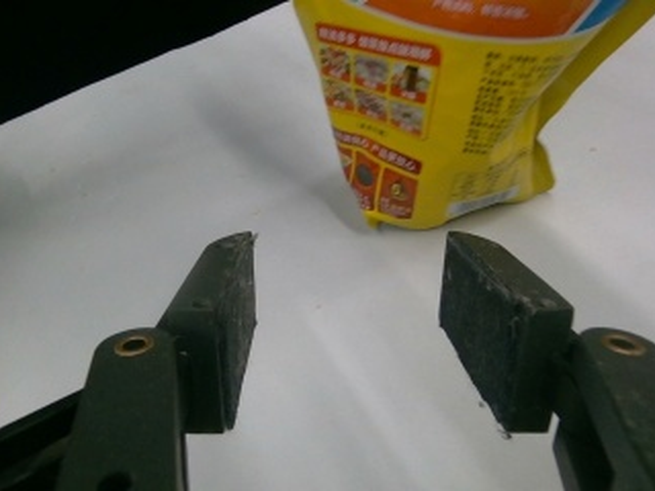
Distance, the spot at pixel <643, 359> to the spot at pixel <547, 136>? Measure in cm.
21.9
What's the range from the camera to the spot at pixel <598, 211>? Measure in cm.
21.8
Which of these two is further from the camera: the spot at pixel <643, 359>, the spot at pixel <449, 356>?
spot at pixel <449, 356>
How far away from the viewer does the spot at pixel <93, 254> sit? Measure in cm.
24.9
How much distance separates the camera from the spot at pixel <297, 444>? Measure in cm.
17.1
